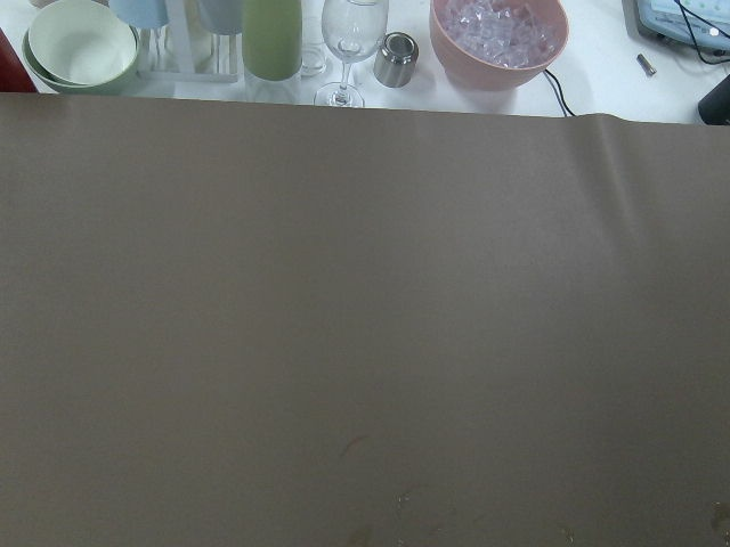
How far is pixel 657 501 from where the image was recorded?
508mm

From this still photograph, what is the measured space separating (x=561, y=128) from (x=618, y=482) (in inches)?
16.19

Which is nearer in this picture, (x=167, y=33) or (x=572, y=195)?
(x=572, y=195)

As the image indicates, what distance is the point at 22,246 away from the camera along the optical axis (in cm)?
50.0

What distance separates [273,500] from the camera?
0.455 meters

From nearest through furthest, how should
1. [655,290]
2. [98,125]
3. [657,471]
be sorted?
[657,471], [98,125], [655,290]

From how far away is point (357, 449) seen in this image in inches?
18.96

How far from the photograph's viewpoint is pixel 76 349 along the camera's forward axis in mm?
474

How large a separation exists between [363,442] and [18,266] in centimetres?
35.9

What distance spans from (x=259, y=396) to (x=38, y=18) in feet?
1.758

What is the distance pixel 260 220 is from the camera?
0.549 m

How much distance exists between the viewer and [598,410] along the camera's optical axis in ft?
1.745

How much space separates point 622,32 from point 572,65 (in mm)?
137

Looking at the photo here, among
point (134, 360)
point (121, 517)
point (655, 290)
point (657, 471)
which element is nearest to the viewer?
point (121, 517)

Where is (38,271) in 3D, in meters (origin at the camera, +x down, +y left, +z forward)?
(-0.005, 0.305, 0.494)

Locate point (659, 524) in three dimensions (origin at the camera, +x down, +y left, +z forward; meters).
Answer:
(0.236, -0.279, 0.500)

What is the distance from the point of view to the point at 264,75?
0.633 meters

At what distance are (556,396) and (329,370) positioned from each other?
0.228 metres

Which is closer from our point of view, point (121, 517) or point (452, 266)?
point (121, 517)

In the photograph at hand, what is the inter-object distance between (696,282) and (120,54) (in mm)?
756

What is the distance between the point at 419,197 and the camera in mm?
589

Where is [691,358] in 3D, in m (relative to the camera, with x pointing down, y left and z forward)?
(0.088, -0.352, 0.570)

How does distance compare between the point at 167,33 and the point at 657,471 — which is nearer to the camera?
the point at 657,471
